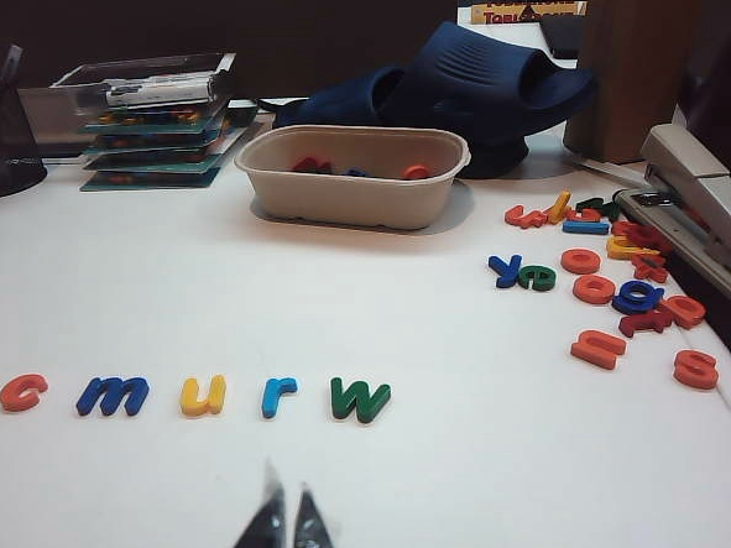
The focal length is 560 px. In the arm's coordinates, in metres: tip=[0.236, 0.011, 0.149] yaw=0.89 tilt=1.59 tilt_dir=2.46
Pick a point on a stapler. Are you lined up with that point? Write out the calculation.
Stapler: at (683, 198)
Going straight down, the gripper lands: below the picture
Error right in the picture ≈ 0.232 m
Error up in the picture ≈ 0.306 m
Picture right, in the arm's axes = (cos(yaw), sin(yaw)) = (cos(0.89), sin(0.89)) = (0.629, 0.777)
Picture up, in the arm's axes = (-sin(yaw), cos(yaw)) = (-0.777, 0.629)
Move = error right · picture right + error up · picture up = 0.232 · (0.629, 0.777) + 0.306 · (-0.777, 0.629) = (-0.092, 0.373) m
Goal = tip + move = (0.236, 0.011) + (-0.092, 0.373) = (0.144, 0.384) m
Length of the move = √((-0.092)² + 0.373²) = 0.384 m
Lined up (within 0.02 m)? 0.384 ≥ 0.02, so no
